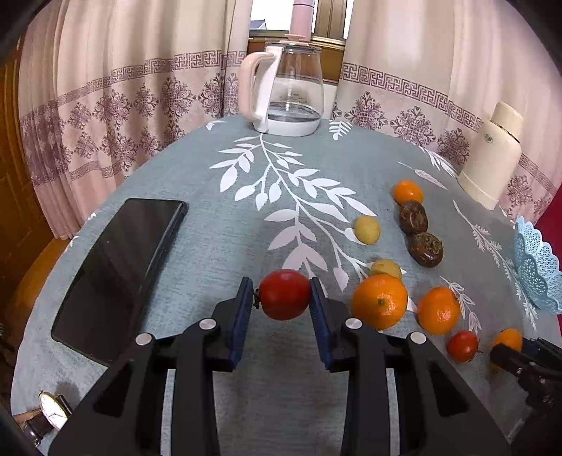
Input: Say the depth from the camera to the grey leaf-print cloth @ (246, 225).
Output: Approx. 195 mm.
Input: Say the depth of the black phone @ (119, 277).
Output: Approx. 126 mm.
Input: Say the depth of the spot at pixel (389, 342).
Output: Approx. 65 mm.
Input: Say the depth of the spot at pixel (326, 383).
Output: Approx. 104 mm.
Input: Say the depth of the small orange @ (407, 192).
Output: Approx. 237 mm.
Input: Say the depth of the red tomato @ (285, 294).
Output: Approx. 101 mm.
